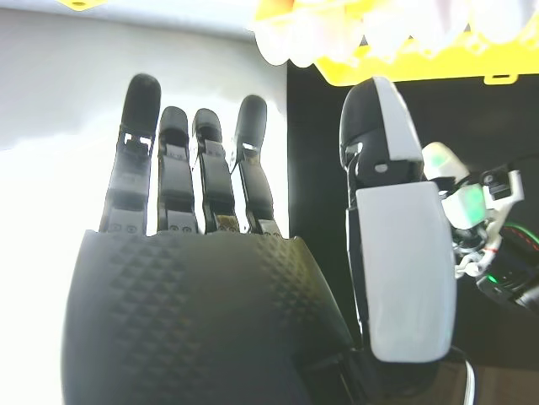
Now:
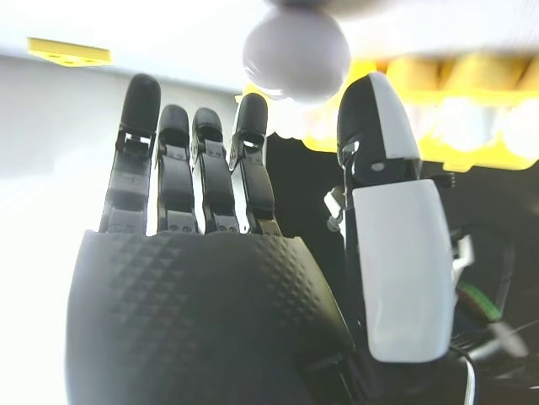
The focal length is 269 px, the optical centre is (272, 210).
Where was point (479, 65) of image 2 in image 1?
out of view
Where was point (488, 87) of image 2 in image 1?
out of view
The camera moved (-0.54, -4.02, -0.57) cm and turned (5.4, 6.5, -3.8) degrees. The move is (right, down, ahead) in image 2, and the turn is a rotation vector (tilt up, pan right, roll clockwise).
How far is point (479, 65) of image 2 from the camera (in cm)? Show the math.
Same point in image 1: out of view, so can't triangulate
Depth ≈ 16.0 cm
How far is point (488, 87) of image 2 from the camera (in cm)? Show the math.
Same point in image 1: out of view, so can't triangulate
Depth ≈ 15.8 cm
